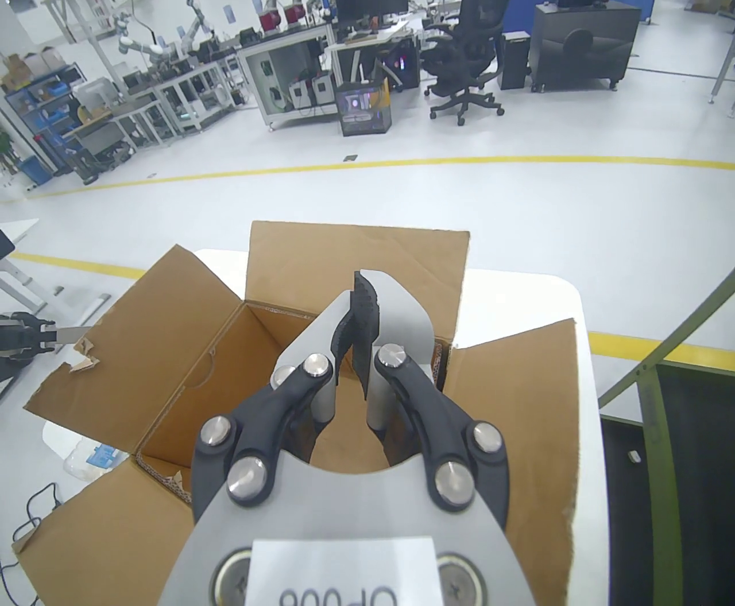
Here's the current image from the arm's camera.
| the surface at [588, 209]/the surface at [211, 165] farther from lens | the surface at [211, 165] |
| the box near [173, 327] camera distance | 33cm |
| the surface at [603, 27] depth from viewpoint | 210cm |
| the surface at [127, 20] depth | 368cm |
